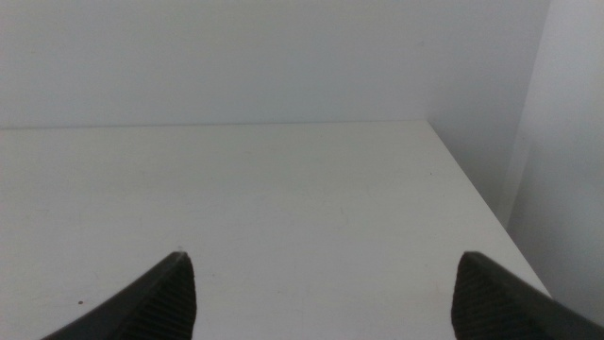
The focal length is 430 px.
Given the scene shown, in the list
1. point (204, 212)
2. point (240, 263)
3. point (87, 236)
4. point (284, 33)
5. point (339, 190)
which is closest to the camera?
point (240, 263)

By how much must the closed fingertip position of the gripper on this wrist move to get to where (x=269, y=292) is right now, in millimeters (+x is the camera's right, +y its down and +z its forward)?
(-33, 67, 224)

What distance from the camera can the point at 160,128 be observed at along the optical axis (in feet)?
2.00

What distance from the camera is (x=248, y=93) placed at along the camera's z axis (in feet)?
2.03

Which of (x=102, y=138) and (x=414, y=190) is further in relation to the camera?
(x=102, y=138)

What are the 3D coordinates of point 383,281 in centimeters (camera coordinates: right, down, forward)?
(6.8, 9.3, 35.5)

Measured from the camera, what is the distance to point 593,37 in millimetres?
501

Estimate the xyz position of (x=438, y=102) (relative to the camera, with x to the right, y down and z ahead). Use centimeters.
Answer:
(20.3, -10.0, 63.8)

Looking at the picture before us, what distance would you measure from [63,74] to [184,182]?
10.54 inches

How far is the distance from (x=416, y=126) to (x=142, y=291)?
582mm

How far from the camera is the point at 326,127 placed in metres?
0.62

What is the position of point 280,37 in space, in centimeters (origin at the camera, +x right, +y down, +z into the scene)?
(-2.9, -17.9, 58.0)

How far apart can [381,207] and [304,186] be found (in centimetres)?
9.0

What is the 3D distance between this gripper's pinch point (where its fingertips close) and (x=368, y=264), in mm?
264

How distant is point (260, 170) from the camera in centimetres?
51.1

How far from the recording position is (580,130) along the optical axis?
524mm

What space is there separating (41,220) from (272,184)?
231mm

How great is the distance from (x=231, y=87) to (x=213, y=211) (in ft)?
0.78

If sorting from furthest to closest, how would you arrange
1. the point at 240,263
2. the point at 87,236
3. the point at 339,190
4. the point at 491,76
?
the point at 491,76, the point at 339,190, the point at 87,236, the point at 240,263

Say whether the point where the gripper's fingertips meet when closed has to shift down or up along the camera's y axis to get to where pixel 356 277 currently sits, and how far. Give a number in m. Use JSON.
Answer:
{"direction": "down", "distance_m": 0.059}

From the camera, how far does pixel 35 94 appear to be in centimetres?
60.8

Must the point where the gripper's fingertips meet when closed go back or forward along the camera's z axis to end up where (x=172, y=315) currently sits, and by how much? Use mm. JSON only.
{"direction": "back", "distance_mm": 18}

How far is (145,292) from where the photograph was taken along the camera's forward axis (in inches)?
3.61

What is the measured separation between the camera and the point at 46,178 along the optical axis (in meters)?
0.49

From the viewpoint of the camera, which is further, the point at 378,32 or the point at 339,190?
the point at 378,32

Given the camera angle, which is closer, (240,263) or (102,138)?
(240,263)

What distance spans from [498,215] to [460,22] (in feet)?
1.10
